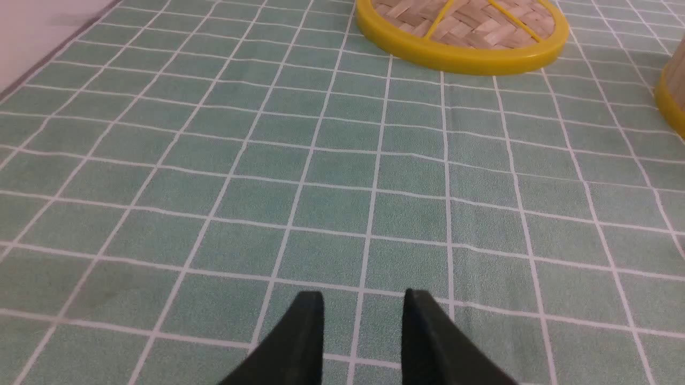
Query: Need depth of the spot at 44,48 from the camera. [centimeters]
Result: It's about 41.3 centimeters away.
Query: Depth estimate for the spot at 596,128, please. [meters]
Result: Roughly 0.392 meters.
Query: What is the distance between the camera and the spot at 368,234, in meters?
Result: 0.286 meters.
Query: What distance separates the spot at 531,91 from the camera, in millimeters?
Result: Estimated at 425 millimeters.
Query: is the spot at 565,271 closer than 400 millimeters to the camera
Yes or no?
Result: yes
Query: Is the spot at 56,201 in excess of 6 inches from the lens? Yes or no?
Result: yes
